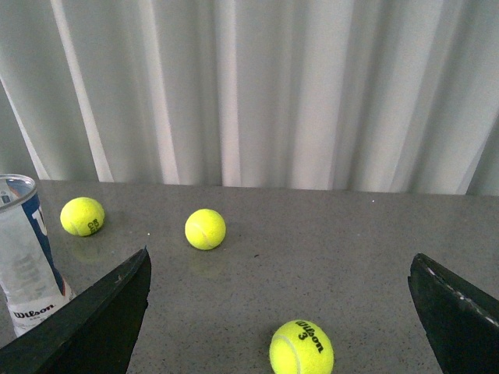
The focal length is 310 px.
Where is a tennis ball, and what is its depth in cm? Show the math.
Position in the image: (300, 346)
Edge pixels: (270, 346), (331, 346)
Size in the image = 331 - 270 = 61 px
Physical size: about 6.5 cm
Depth = focal length * physical size / size in the image = 310 * 6.5 / 61 = 33.0 cm
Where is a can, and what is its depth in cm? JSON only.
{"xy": [37, 291], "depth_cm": 32.9}
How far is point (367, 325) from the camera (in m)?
0.406
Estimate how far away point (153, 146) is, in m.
0.729
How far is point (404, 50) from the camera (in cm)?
56.4
